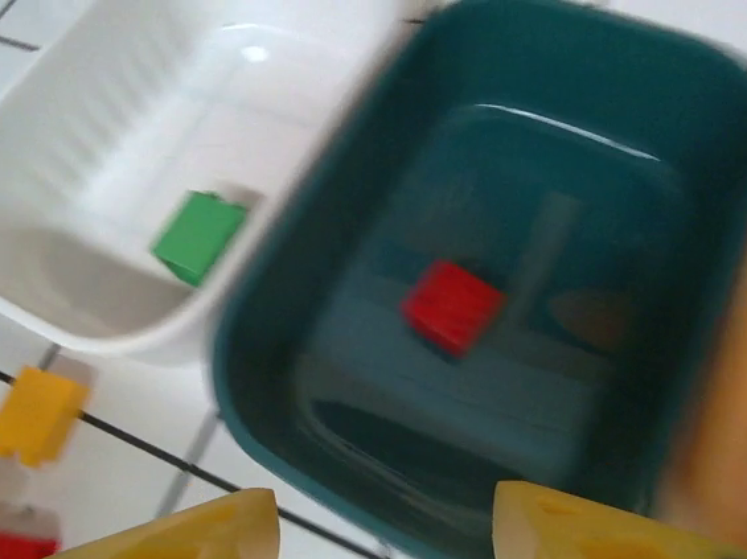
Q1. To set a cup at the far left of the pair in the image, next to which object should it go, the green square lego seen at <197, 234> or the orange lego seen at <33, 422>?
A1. the orange lego

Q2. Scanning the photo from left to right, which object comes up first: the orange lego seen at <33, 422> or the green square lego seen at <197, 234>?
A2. the orange lego

